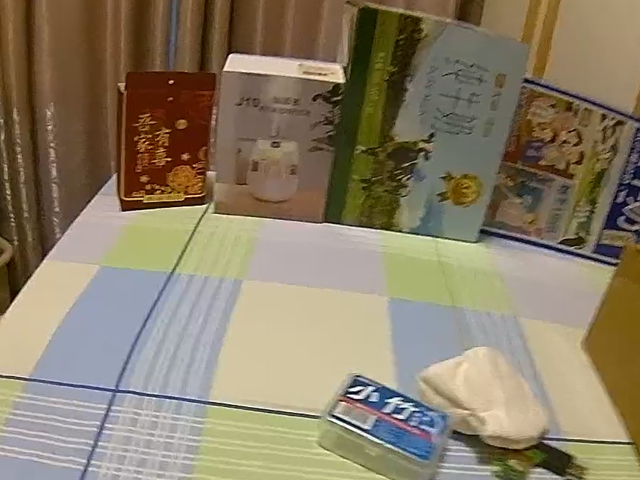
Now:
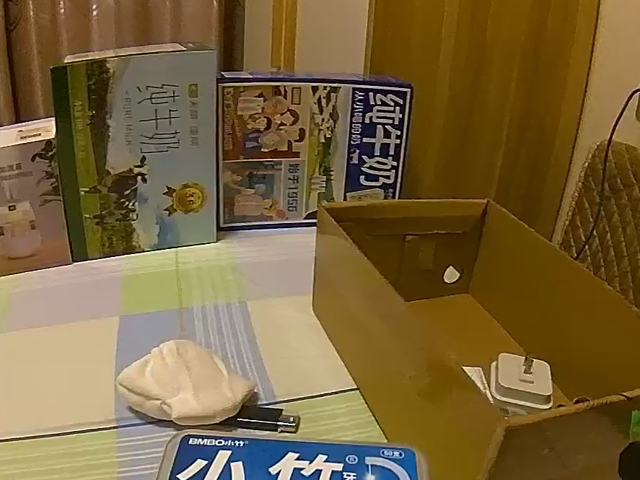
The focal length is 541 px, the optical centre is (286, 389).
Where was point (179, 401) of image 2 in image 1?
[492, 417]
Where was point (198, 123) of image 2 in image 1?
[495, 116]
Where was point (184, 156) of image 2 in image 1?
[473, 144]
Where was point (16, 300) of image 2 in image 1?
[262, 247]
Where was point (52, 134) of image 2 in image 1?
[341, 79]
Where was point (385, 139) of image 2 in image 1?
out of view
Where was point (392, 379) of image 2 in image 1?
out of view
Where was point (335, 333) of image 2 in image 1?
[615, 379]
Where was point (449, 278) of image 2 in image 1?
out of view
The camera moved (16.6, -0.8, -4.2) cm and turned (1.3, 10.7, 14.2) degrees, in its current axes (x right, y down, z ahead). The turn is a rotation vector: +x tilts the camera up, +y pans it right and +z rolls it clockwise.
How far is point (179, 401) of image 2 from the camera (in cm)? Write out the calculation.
Same point in image 1: (492, 417)
Lens distortion: too large to triangulate
Estimated depth: about 43.4 cm
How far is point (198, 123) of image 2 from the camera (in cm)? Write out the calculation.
Same point in image 1: (495, 116)
Lens distortion: too large to triangulate
Estimated depth: about 61.4 cm
